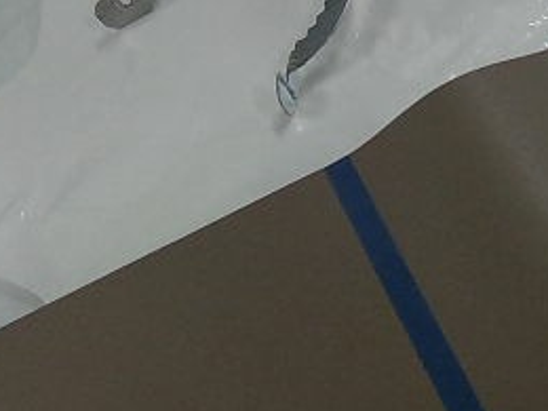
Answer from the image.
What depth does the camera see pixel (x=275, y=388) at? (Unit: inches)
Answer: 12.3 in.
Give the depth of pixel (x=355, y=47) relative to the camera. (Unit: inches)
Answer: 20.0 in.
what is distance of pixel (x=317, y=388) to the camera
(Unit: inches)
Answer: 12.1 in.
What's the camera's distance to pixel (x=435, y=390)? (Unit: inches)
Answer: 11.6 in.
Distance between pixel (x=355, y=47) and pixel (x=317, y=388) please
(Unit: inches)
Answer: 9.7 in.
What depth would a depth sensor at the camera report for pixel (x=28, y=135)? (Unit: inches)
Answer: 21.5 in.
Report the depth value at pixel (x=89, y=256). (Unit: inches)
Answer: 19.3 in.
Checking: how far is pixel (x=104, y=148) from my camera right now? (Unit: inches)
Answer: 20.6 in.
